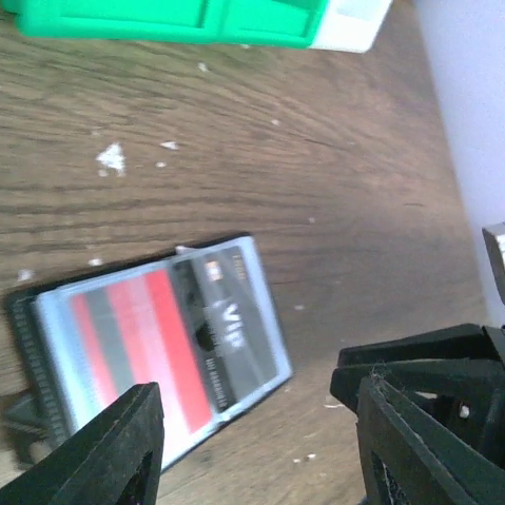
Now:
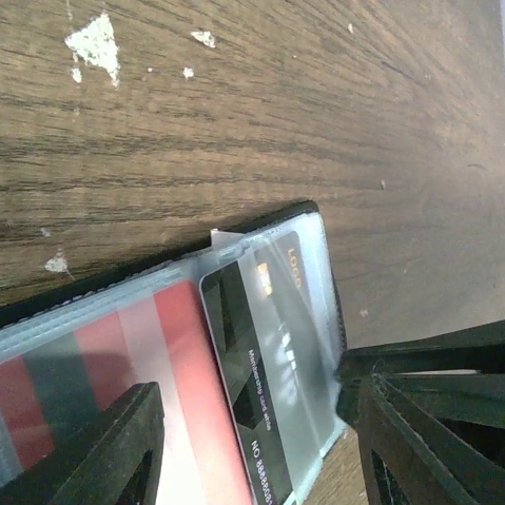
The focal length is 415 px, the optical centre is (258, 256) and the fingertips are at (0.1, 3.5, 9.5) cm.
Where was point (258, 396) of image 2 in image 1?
[210, 335]
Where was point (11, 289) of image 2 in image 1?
[76, 271]
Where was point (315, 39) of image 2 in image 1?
[246, 133]
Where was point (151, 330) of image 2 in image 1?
[144, 291]
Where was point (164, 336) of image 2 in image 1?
[151, 295]
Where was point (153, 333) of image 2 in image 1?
[145, 293]
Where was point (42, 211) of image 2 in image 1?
[88, 237]
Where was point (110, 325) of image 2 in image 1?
[122, 286]
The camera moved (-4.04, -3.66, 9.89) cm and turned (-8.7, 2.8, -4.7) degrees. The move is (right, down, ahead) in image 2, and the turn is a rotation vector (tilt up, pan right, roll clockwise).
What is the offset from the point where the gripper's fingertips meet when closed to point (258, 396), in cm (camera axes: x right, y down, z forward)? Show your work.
Same point in image 1: (210, 335)
Lens distortion: small
With the camera's turn undone = (210, 335) rotated by (8.7, -2.8, 4.7) degrees = (187, 266)
Parallax in y = 266 − 396 = -130 px
Pixels from centre = 266 − 256 = 10 px
Depth = (focal length × move down − pixels from centre × move ahead) / parallax = (415 × (-3.66) − 10 × 9.89) / (-130) = (-1518.9 − 98.9) / (-130) = -1617.8 / (-130) = 12.4 cm
Right of the camera = (x − centre x) × depth / focal length = (258 − 258) × 12.4 / 415 = 0.0 cm
Down from the camera = (y − centre y) × depth / focal length = (396 − 256) × 12.4 / 415 = 4.2 cm
Offset = (right, down, depth) − fingertips = (0.0, 4.2, 12.4) − (0.1, 3.5, 9.5) = (-0.1, 0.7, 2.9) cm
Between the fingers? no
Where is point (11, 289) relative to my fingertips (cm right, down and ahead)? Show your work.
Same point in image 1: (76, 271)
Lens distortion: small
With the camera's turn undone = (76, 271) rotated by (8.7, -2.8, 4.7) degrees = (51, 191)
Parallax in y = 191 − 289 = -98 px
Pixels from centre = 191 − 256 = -65 px
Depth = (focal length × move down − pixels from centre × move ahead) / parallax = (415 × (-3.66) − (-65) × 9.89) / (-98) = (-1518.9 − (-642.85)) / (-98) = -876.05 / (-98) = 8.9 cm
Right of the camera = (x − centre x) × depth / focal length = (11 − 258) × 8.9 / 415 = -5.3 cm
Down from the camera = (y − centre y) × depth / focal length = (289 − 256) × 8.9 / 415 = 0.7 cm
Offset = (right, down, depth) − fingertips = (-5.3, 0.7, 8.9) − (0.1, 3.5, 9.5) = (-5.4, -2.8, -0.6) cm
Between the fingers? no
